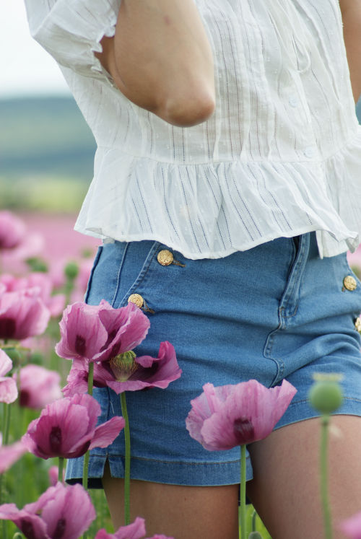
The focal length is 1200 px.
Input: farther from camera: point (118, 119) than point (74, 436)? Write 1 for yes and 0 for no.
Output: 1
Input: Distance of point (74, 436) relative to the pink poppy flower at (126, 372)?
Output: 0.12 m
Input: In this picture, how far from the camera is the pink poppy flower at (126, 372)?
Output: 1.53 m
